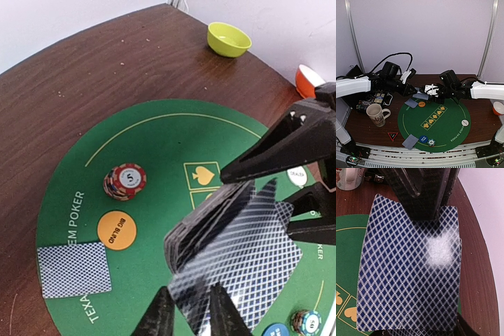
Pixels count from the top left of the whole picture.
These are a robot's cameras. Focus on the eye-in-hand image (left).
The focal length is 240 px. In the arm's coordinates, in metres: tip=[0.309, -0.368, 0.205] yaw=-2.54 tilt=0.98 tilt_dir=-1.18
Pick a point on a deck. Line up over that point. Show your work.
Deck: pixel (200, 223)
Going straight down, the gripper lands at: (147, 294)
Error right in the picture ≈ 0.004 m
Error up in the picture ≈ 0.035 m
Picture right, in the arm's axes = (cos(yaw), sin(yaw)) = (cos(-2.54), sin(-2.54)) = (-0.824, -0.566)
Picture up, in the arm's axes = (-sin(yaw), cos(yaw)) = (0.566, -0.824)
Move = error right * picture right + error up * picture up = 0.004 * (-0.824, -0.566) + 0.035 * (0.566, -0.824) = (0.017, -0.031) m
New position = tip + move = (0.309, -0.368) + (0.017, -0.031) = (0.326, -0.399) m
Length of the move = sqrt(0.017^2 + (-0.031)^2) = 0.035 m
Already lined up (within 0.02 m)? 0.035 >= 0.02, so no
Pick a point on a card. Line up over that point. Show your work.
Card: pixel (239, 266)
Going straight down, the gripper lands at: (147, 294)
Error right in the picture ≈ 0.025 m
Error up in the picture ≈ 0.014 m
Picture right, in the arm's axes = (cos(yaw), sin(yaw)) = (cos(-2.54), sin(-2.54)) = (-0.824, -0.566)
Picture up, in the arm's axes = (-sin(yaw), cos(yaw)) = (0.566, -0.824)
Move = error right * picture right + error up * picture up = 0.025 * (-0.824, -0.566) + 0.014 * (0.566, -0.824) = (-0.013, -0.026) m
New position = tip + move = (0.309, -0.368) + (-0.013, -0.026) = (0.296, -0.394) m
Length of the move = sqrt((-0.013)^2 + (-0.026)^2) = 0.029 m
Already lined up (within 0.02 m)? 0.029 >= 0.02, so no
